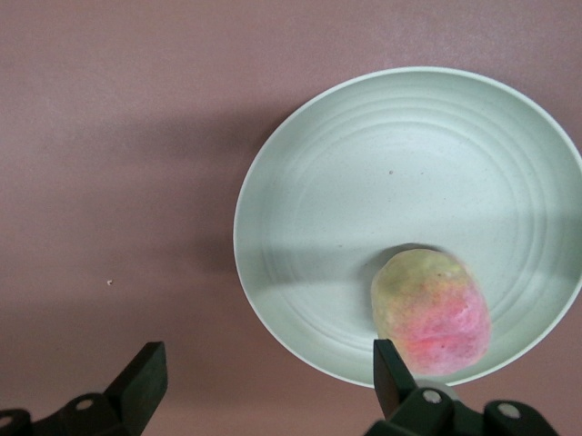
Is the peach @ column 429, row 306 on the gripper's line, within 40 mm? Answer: no
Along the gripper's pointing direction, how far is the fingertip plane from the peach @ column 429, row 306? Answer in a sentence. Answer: In the pointing direction, the distance still to close between the jaws and the peach @ column 429, row 306 is 3.7 cm.
